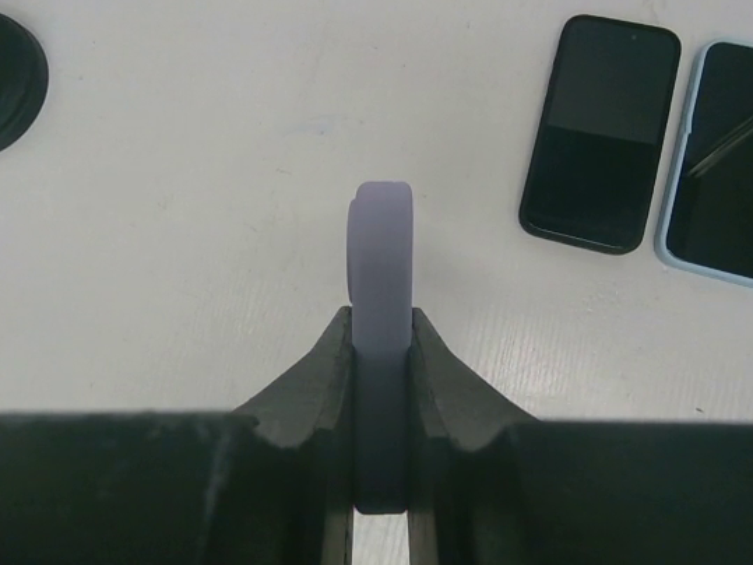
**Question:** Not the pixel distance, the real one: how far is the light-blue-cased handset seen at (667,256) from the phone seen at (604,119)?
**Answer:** Straight line: 9.3 centimetres.

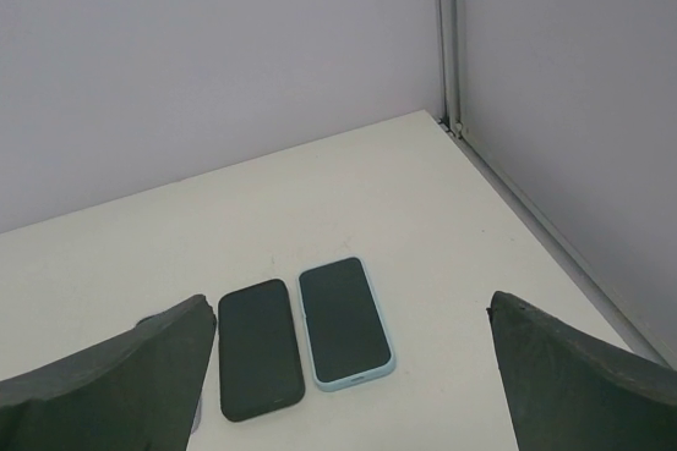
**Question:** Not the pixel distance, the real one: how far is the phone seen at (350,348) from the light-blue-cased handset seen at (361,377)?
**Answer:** Straight line: 3.0 centimetres.

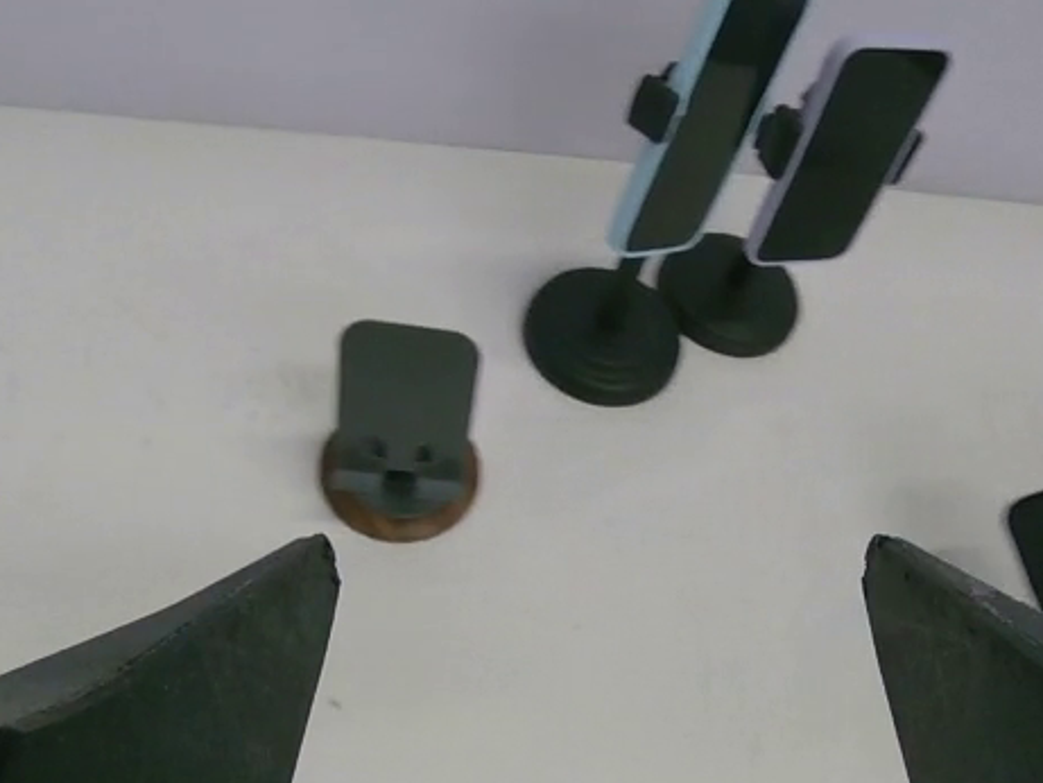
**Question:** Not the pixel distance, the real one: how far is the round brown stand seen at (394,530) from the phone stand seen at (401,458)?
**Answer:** Straight line: 5.5 centimetres.

